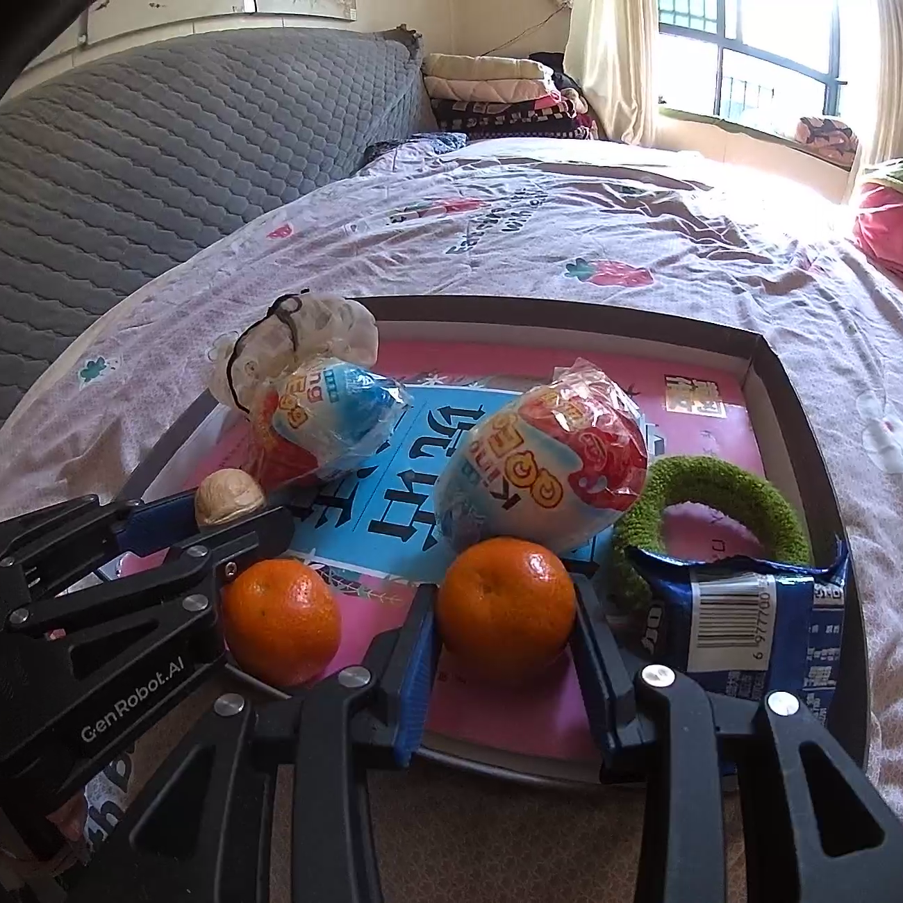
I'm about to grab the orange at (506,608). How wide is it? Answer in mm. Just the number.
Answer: 35
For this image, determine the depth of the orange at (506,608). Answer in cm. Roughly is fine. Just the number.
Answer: 10
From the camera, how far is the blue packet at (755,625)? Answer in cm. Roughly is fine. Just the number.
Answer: 8
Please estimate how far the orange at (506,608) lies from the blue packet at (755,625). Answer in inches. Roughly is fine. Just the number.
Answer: 2
